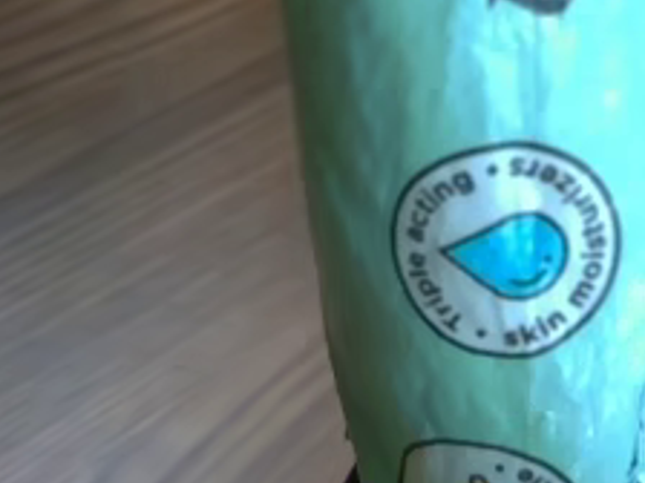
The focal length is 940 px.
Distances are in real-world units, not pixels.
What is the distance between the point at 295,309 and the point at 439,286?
26.9 centimetres

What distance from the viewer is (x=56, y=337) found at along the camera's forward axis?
0.932 ft

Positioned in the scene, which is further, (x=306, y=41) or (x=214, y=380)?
(x=214, y=380)

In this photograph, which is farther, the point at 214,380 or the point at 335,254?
the point at 214,380

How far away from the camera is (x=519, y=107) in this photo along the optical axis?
49 mm

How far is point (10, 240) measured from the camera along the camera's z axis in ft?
0.880

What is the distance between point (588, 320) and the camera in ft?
0.183

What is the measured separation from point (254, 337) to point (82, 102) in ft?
0.319

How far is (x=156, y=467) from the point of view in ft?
1.037

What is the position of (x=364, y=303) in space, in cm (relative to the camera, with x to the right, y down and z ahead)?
(0.3, 0.4, 5.7)

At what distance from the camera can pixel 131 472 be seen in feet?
1.023

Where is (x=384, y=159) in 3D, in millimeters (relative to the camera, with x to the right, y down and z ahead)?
(4, -5, 52)

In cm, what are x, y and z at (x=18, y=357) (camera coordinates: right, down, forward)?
(-8.1, 3.1, 28.1)

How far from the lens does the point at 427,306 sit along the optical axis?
2.18 inches

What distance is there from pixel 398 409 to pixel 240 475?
0.933 feet

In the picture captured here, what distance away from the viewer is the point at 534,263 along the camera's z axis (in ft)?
0.176

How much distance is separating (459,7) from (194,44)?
0.775ft

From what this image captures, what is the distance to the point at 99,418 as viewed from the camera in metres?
0.300

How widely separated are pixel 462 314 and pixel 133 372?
0.256m
